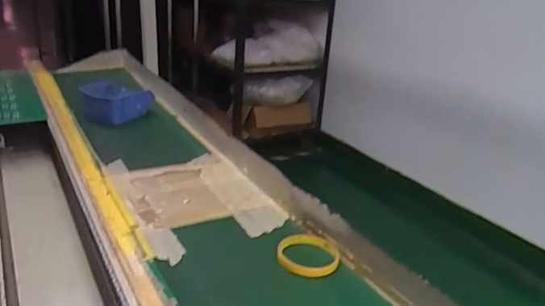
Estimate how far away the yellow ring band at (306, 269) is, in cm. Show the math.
Opposite edges: (276, 248), (339, 263)
Real size ~ 9.1 cm
Size in pixels = sqrt((339 - 276)**2 + (263 - 248)**2) = 65 px
Focal length ~ 450 px
Distance = focal length * real size / size in pixels = 450 * 9.1 / 65 = 63.0 cm
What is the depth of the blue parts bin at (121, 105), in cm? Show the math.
Opposite edges: (81, 99), (154, 99)
Real size ~ 19.6 cm
Size in pixels = 154 - 81 = 73 px
Distance = focal length * real size / size in pixels = 450 * 19.6 / 73 = 120.8 cm
